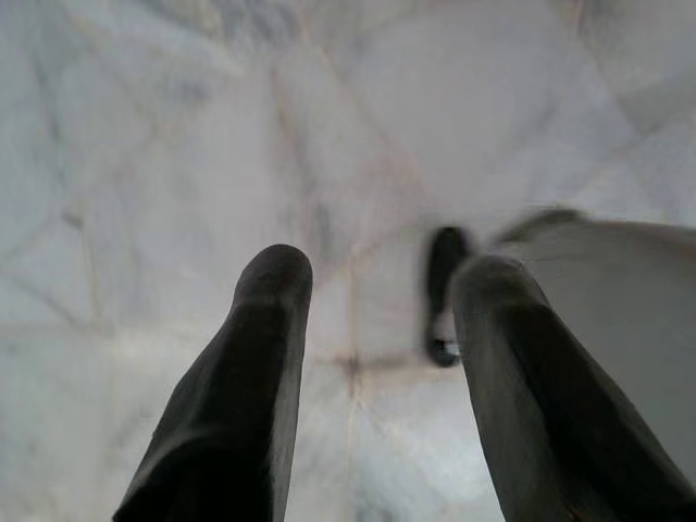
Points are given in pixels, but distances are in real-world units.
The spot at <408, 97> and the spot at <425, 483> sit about 553 mm from each other.
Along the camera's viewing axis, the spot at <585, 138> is 596 mm out.
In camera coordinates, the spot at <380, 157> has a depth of 609 mm.
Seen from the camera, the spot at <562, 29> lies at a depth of 587 mm.
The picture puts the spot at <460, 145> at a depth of 601 mm.
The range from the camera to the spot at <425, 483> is 643 mm.
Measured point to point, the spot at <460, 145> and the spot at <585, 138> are 171 mm apart.
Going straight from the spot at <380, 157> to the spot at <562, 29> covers 299 mm.
